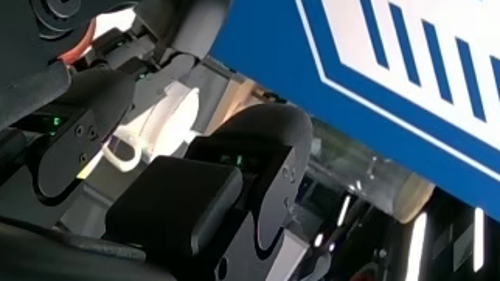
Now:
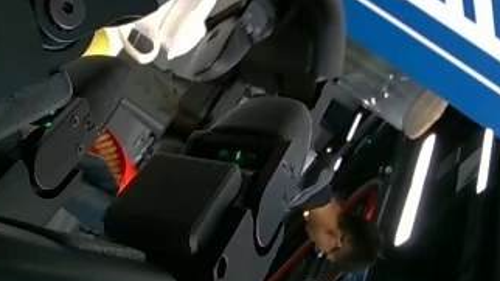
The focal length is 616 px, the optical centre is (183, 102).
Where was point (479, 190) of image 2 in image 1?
[476, 268]
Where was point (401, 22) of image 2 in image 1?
[379, 108]
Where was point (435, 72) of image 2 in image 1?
[418, 155]
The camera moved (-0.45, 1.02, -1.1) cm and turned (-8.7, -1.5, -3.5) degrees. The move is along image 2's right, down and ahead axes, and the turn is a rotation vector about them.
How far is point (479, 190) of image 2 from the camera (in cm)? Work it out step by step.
Same point in image 1: (476, 268)
Lens distortion: small
With the camera's turn undone = (476, 268) rotated by (8.7, 1.5, 3.5) degrees = (479, 190)
Parallax in x = 479 − 479 = 0 px, too small to triangulate
Depth by eye ≈ 394.9 cm
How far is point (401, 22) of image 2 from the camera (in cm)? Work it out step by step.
Same point in image 1: (379, 108)
Lens distortion: small
With the camera's turn undone = (379, 108) rotated by (8.7, 1.5, 3.5) degrees = (401, 26)
Parallax in y = 26 − 22 = 4 px, too small to triangulate
Depth by eye ≈ 118.9 cm
